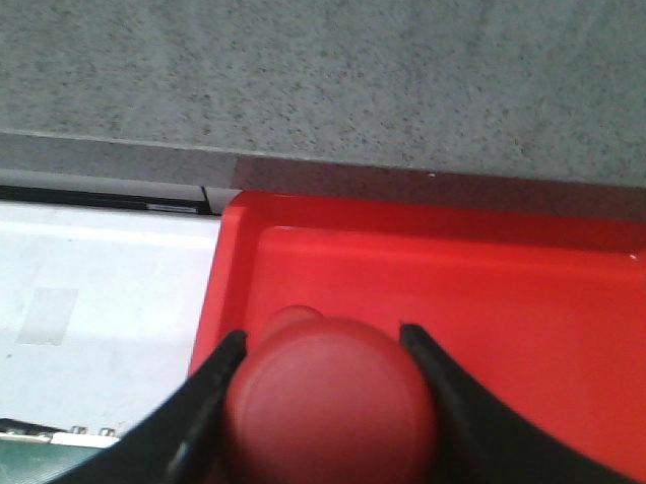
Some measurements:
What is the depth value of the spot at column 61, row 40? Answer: 35.6 centimeters.
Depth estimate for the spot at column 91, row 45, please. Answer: 35.4 centimeters.
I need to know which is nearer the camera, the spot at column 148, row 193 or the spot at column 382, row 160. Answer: The spot at column 382, row 160.
